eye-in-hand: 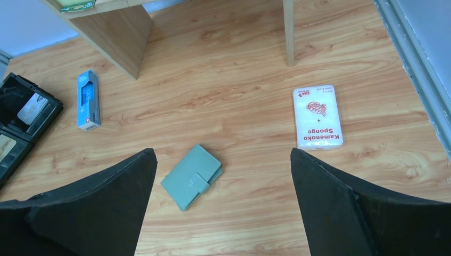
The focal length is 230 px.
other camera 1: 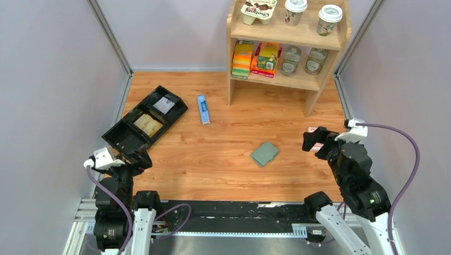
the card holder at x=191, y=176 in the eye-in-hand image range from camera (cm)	41.7
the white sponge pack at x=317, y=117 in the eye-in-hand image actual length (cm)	11.3
